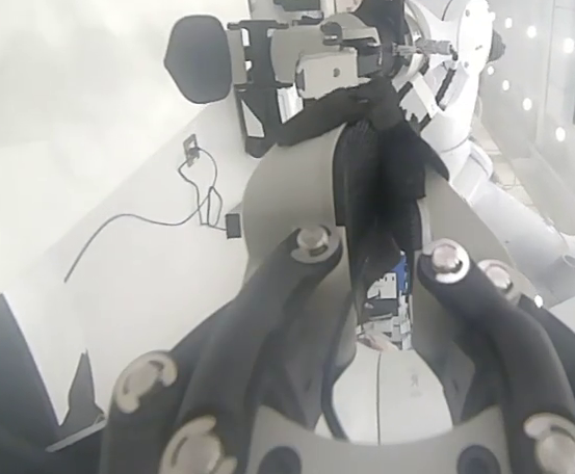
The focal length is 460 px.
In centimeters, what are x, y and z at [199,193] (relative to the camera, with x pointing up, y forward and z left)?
(22.6, 226.7, 37.4)

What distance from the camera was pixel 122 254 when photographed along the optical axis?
5.697 ft

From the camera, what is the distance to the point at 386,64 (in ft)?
1.071

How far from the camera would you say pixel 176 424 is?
76mm

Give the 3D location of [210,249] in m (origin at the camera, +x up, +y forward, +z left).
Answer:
(-0.028, 2.425, 0.332)

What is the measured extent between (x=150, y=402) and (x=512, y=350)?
0.056m

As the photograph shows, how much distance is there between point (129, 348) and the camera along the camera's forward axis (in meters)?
1.821

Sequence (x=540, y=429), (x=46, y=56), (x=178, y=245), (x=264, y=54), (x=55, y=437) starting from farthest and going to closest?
(x=178, y=245), (x=55, y=437), (x=46, y=56), (x=264, y=54), (x=540, y=429)

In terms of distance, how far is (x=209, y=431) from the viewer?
72 millimetres

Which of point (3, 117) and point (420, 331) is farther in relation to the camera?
point (3, 117)

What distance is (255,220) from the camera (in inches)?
4.66

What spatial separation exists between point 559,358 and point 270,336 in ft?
0.159

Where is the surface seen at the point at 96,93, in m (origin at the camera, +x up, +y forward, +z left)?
(0.124, 0.410, 0.152)

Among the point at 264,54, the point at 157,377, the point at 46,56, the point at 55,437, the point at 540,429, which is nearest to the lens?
the point at 540,429

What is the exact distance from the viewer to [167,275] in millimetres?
2033

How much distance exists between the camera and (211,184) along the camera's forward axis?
93.88 inches

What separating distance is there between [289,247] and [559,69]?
22.113 ft

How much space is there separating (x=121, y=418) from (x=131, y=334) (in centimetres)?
182.5

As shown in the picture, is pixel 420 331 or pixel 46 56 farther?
pixel 46 56

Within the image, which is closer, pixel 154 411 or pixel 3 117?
pixel 154 411

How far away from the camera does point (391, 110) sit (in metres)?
0.124

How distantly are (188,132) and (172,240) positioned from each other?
46.7cm

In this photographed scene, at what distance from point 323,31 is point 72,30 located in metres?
0.210
